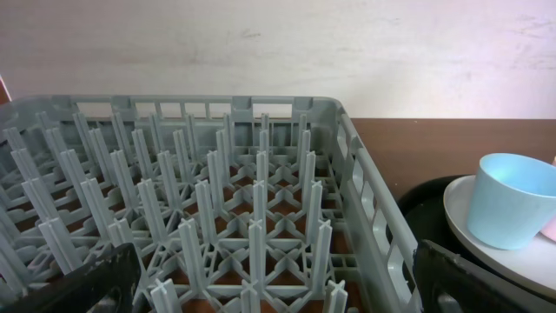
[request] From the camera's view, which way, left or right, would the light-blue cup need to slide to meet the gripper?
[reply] left
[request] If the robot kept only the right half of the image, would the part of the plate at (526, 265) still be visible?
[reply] yes
